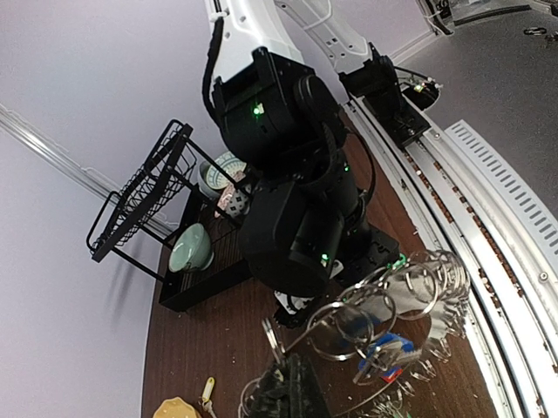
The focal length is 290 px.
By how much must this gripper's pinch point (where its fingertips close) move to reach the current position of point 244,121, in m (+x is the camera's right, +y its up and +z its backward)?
(-0.032, 0.121, -0.108)

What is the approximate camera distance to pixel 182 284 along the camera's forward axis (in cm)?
65.7

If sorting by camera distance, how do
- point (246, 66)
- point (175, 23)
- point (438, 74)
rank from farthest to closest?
point (175, 23) > point (438, 74) > point (246, 66)

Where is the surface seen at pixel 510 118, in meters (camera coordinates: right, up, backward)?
(0.336, 0.149, -0.337)

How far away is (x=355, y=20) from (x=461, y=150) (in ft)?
1.347

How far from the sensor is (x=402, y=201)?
1.354ft

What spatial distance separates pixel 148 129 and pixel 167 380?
24.81 inches

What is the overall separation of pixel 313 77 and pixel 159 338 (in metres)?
0.691

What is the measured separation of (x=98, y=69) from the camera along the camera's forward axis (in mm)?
562

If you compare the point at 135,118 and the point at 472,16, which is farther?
the point at 135,118

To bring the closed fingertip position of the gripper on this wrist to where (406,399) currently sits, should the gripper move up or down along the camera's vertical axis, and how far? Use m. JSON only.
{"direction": "down", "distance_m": 0.148}

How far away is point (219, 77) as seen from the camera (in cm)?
20.8

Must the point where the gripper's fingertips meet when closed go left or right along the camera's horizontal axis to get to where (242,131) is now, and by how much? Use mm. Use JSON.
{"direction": "left", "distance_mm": 33}

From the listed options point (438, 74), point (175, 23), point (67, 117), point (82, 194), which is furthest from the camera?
point (82, 194)

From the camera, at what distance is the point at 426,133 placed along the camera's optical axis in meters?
0.438

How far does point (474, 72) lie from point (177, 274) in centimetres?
77.6

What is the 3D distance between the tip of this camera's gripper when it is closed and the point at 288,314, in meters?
0.202

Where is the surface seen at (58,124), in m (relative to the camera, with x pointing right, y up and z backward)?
(-0.657, 0.270, -0.637)

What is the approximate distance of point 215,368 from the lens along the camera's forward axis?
0.470 m

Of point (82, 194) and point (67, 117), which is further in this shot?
point (82, 194)

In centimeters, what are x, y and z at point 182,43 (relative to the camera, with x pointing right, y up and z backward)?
(-24.1, 39.9, -56.3)

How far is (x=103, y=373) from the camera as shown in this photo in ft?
1.745

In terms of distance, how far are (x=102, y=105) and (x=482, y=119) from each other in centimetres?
85.0

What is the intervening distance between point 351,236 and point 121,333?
67.5 centimetres

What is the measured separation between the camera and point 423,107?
473 mm

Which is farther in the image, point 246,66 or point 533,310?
point 533,310

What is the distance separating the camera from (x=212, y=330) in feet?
1.736
